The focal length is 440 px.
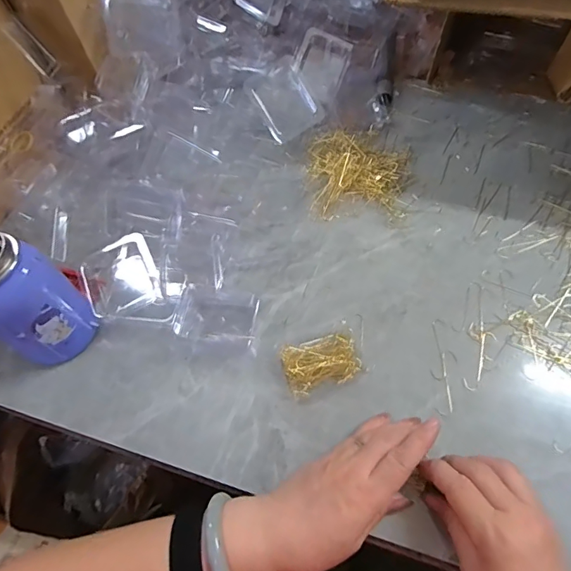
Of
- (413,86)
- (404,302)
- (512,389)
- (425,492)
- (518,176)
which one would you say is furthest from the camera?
(413,86)

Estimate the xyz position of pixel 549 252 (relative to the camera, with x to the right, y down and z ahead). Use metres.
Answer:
(0.292, -0.037, 0.466)

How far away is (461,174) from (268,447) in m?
0.397

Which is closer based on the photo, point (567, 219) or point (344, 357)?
point (344, 357)

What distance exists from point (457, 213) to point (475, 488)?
30.9 centimetres

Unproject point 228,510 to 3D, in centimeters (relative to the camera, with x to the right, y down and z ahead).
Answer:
(-4.0, 16.2, 33.4)

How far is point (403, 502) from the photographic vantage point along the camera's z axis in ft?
1.170

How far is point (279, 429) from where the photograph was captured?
0.405m

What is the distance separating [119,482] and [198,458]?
15.44 inches

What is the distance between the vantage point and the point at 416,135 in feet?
1.920

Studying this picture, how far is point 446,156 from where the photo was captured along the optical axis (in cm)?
56.1

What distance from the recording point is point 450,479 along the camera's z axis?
1.061ft

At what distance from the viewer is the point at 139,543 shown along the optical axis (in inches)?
12.94

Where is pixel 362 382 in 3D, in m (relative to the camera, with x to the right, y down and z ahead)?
(0.074, 0.090, 0.418)

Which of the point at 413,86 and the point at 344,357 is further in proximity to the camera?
the point at 413,86

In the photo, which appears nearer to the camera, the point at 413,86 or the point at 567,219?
the point at 567,219

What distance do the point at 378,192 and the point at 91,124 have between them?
1.276 feet

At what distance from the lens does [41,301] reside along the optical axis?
39.7cm

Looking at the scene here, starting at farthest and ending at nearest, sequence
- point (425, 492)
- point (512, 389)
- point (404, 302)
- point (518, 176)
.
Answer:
point (518, 176) → point (404, 302) → point (512, 389) → point (425, 492)

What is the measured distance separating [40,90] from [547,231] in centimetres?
65.9

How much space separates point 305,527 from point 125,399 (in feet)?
0.712

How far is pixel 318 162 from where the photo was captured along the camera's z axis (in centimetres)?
56.3

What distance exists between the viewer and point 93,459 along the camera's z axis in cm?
78.0
